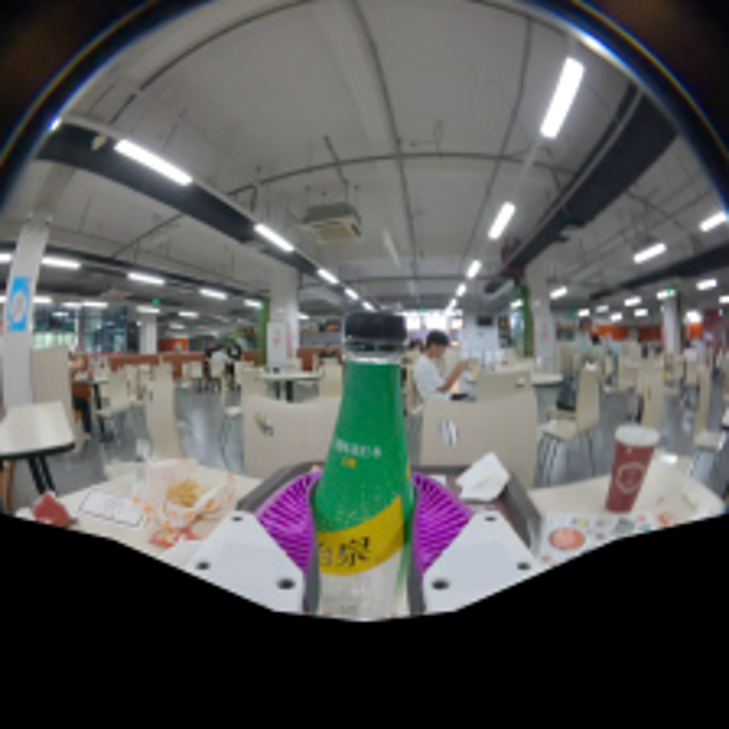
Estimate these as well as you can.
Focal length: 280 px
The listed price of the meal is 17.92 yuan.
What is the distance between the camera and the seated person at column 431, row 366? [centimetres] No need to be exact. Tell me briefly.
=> Somewhere near 249cm.
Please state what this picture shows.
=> The picture shows a wide-angle view of a large indoor dining area, with a gripper holding a bottle in the foreground.
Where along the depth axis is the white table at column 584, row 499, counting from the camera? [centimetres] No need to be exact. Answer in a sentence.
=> It's 31cm away.
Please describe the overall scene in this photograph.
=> A gripper with purple ribbed pads holds a green and yellow bottle with a black cap above a table bearing a tray, food and a reddish cup. Behind it extends a spacious cafeteria-like hall with many pale chairs and tables, where a person in a white top is seated. Long bright lights and exposed pipes run across the ceiling.
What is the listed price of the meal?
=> The listed price of the meal is 17.92 yuan.
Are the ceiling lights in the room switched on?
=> Yes, they are on.
